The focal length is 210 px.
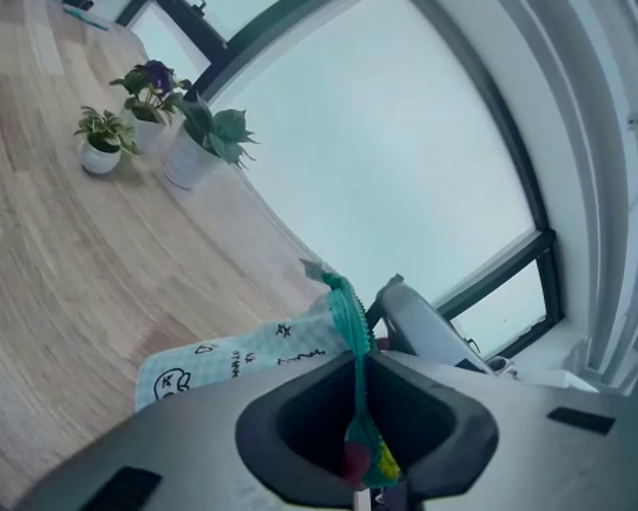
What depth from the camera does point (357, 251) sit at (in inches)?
41.93

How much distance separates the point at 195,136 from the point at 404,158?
33.51 inches

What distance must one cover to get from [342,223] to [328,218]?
0.073 metres

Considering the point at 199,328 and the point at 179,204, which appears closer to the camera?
the point at 199,328

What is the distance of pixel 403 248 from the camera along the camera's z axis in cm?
102.7

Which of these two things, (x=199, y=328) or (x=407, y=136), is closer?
(x=199, y=328)

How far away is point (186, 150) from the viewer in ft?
0.997

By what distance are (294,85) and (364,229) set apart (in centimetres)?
75.2

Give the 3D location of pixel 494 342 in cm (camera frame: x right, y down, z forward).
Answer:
(132.4, 69.6, 119.8)

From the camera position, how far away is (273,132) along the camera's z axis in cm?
88.0

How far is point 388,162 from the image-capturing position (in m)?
0.870

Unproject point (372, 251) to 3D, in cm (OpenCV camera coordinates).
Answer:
(27.8, -2.1, 105.5)

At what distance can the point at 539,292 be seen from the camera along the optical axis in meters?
0.977

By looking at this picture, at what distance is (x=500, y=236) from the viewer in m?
0.925

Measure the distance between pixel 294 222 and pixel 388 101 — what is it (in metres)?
0.717

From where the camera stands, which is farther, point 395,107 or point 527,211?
point 527,211

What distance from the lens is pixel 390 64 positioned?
2.256 feet

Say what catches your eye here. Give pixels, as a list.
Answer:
- teal zipper band (346, 316)
